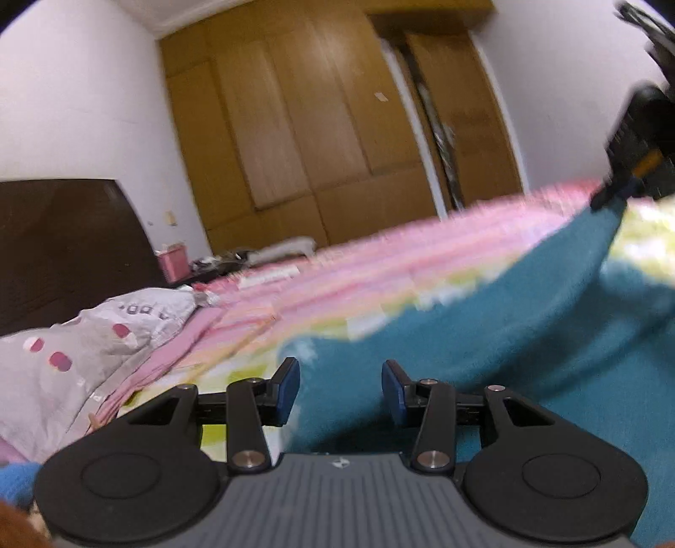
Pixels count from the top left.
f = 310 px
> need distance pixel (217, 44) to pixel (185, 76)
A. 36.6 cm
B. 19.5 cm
A. 36.6 cm
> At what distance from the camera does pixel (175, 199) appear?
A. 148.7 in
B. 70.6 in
B. 70.6 in
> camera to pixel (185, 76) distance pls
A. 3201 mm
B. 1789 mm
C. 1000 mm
B. 1789 mm
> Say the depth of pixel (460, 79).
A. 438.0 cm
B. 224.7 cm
B. 224.7 cm
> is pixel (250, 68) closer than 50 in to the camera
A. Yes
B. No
B. No
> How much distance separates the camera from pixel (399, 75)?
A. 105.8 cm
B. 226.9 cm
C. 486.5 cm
B. 226.9 cm
